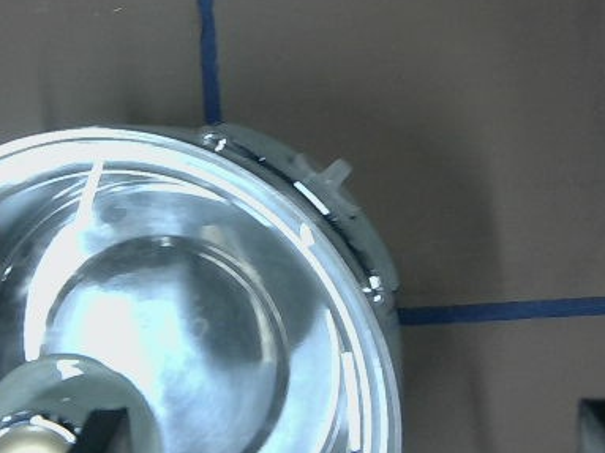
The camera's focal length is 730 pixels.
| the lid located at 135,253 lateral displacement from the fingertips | 9.6 cm to the left |
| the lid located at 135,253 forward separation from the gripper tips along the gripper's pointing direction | 22.2 cm |
